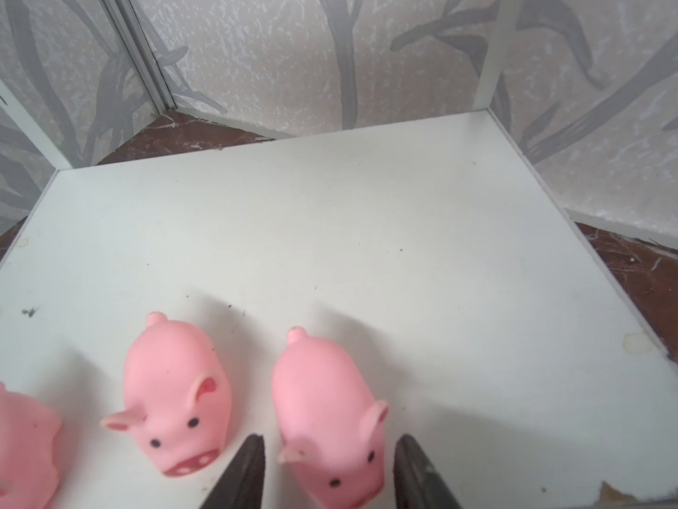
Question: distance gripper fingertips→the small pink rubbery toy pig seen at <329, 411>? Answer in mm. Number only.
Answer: 14

